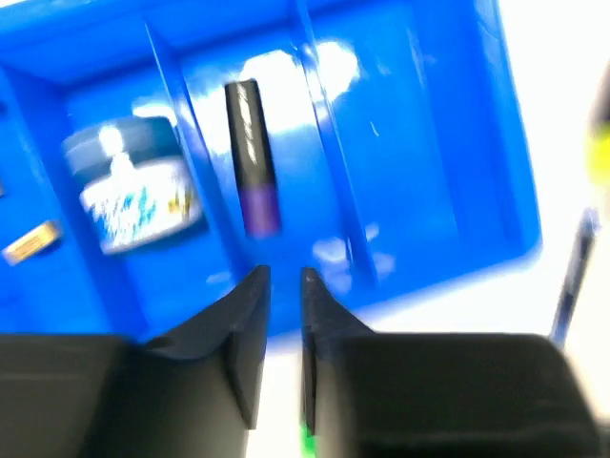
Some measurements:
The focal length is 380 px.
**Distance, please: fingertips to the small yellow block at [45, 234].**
0.187 m

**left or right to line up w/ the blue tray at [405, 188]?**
Right

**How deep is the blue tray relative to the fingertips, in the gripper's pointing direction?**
0.118 m

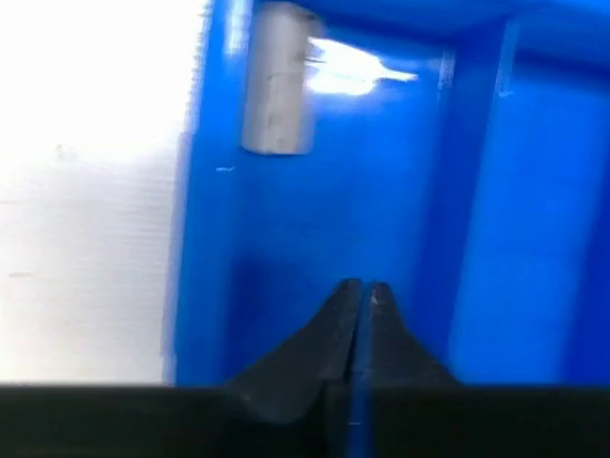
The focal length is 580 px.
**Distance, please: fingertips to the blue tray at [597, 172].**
0.161 m

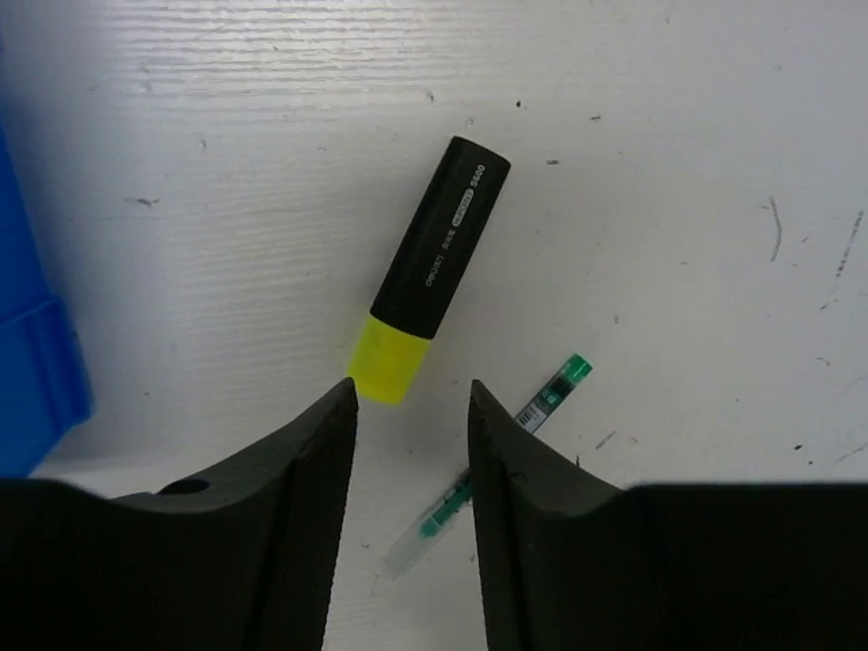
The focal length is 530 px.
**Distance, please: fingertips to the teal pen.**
0.130 m

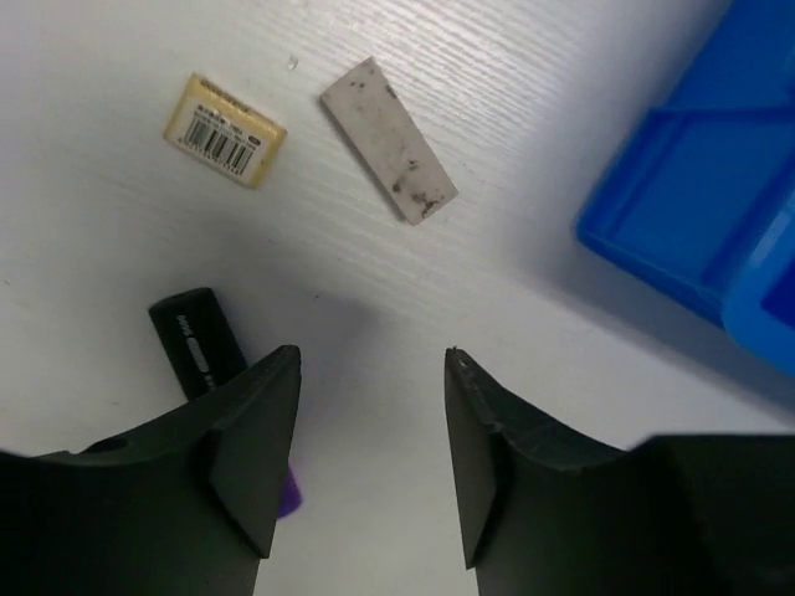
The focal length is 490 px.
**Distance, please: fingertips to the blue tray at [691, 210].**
0.107 m

